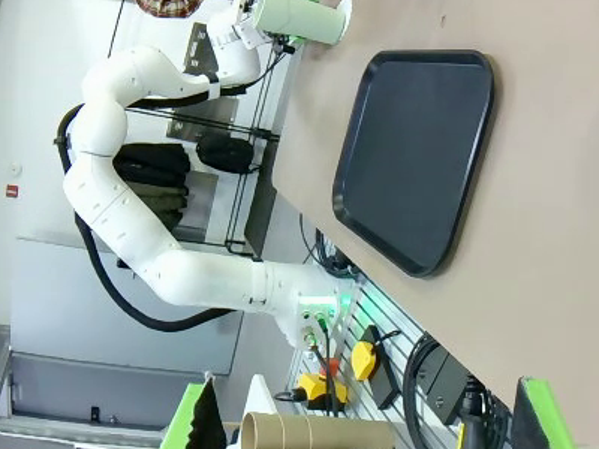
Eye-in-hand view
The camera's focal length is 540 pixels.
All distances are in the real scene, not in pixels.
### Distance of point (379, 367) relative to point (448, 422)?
21.8 cm

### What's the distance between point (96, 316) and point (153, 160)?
144.5 cm

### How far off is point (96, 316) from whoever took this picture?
440.3 cm

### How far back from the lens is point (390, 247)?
67.9 cm

